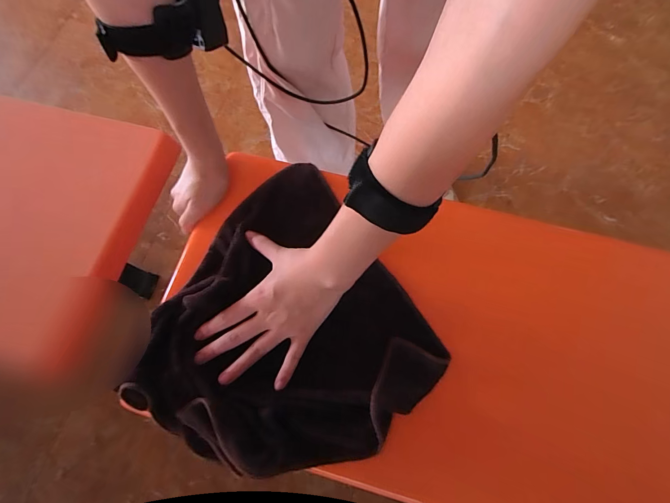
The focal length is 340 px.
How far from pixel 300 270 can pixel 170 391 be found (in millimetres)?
157

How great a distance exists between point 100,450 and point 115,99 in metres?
0.853

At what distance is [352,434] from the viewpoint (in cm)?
29.5

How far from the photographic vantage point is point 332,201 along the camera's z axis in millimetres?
375

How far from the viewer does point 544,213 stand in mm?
806

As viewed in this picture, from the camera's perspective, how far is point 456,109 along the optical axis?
6.20 inches

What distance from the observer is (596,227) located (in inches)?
30.63

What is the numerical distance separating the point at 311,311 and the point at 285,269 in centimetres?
4.4

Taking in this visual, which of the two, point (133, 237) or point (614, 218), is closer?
point (133, 237)

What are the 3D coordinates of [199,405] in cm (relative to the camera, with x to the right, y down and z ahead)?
(-11.8, 13.3, 29.8)

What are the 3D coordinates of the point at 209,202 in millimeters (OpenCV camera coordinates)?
(-134, -52, 366)

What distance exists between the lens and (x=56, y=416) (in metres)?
0.682

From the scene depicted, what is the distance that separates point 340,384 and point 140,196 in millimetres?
316

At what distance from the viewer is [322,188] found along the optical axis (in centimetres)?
38.0

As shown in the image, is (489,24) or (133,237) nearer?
(489,24)

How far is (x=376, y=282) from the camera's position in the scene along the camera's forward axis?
343 mm

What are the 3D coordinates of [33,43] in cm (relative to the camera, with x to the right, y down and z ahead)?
(-89.9, -61.8, 102.4)

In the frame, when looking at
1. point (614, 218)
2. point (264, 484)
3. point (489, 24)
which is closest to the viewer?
point (489, 24)

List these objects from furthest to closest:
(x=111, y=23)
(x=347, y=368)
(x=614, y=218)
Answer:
(x=614, y=218), (x=347, y=368), (x=111, y=23)

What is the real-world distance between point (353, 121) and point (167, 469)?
29.84 inches

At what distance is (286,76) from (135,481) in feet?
2.529

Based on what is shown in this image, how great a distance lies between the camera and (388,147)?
0.195 meters
